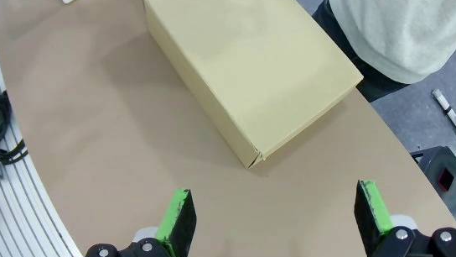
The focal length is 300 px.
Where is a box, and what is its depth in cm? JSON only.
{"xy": [261, 66], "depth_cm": 44.1}
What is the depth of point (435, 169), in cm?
105.9
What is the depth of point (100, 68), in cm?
53.1
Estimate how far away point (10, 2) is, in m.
0.558
